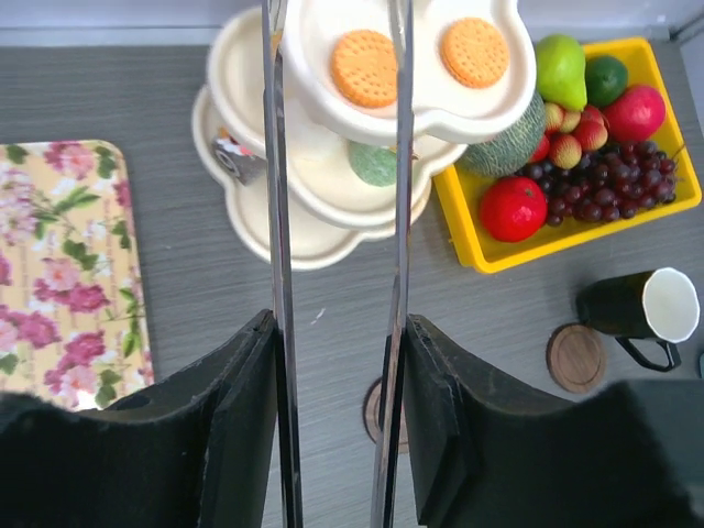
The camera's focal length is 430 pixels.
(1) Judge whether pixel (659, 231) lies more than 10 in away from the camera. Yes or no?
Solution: Yes.
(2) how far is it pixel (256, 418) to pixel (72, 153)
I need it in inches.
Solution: Approx. 17.7 in.
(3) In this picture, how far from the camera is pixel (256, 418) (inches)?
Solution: Approx. 3.9 in.
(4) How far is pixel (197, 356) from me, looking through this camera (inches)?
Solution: Approx. 17.6 in.
